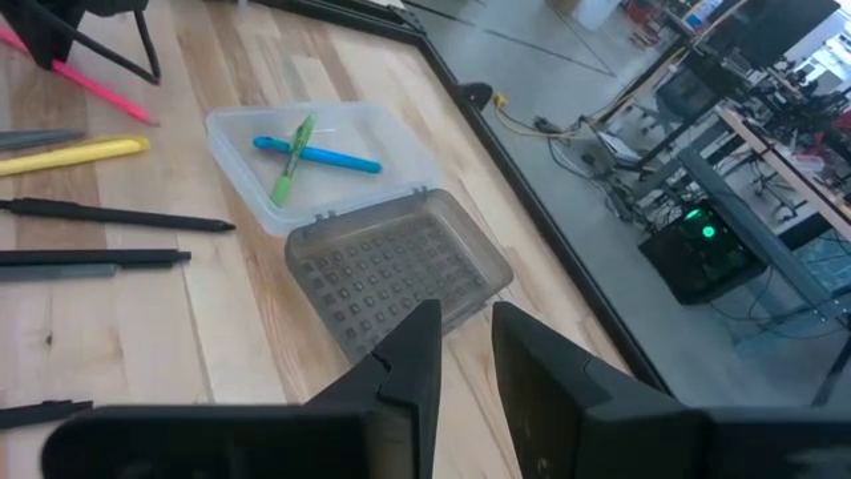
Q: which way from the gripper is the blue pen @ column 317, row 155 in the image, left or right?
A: Left
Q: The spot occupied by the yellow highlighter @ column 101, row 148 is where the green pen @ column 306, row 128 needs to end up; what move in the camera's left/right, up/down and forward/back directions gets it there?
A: 12.8 cm left; 4.4 cm down; 11.1 cm back
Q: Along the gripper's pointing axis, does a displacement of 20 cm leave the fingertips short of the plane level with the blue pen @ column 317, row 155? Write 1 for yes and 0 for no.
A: 1
